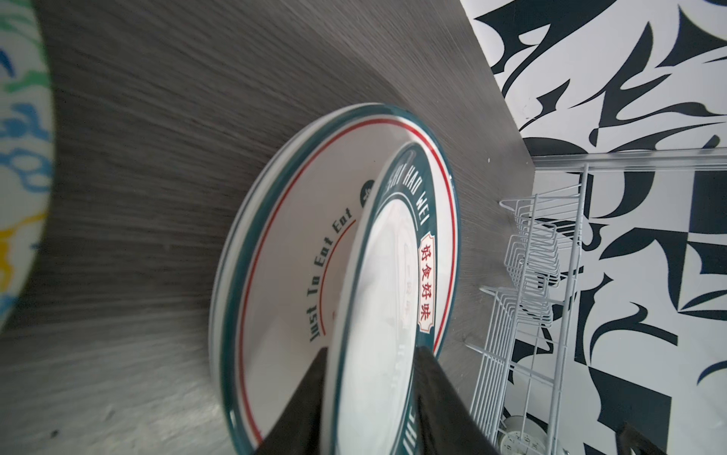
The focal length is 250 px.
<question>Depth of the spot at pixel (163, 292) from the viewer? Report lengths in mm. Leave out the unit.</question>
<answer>98</answer>
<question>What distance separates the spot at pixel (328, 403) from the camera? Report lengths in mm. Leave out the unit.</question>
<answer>70</answer>
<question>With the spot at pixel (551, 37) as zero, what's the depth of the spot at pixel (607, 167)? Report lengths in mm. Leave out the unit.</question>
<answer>298</answer>
